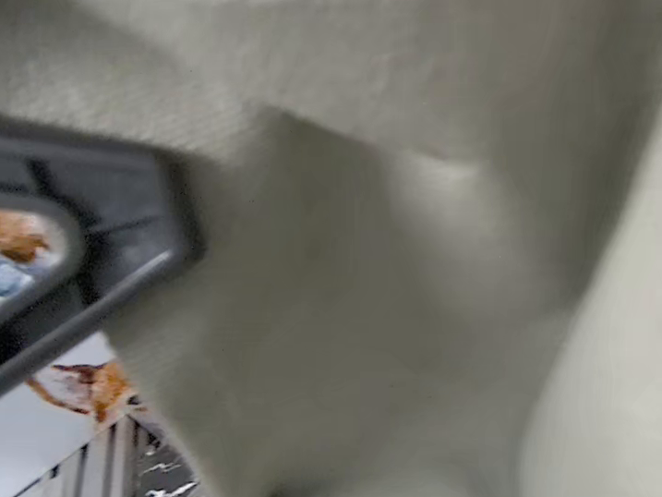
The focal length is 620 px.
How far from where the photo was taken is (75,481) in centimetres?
64.2

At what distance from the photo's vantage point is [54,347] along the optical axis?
0.281 ft

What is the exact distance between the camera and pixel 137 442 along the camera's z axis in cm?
64.2

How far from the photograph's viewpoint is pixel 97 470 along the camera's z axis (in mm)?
634

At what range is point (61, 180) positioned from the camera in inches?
3.22

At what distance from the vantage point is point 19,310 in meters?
0.086

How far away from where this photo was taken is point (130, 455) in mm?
623

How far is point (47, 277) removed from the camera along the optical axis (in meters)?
0.085
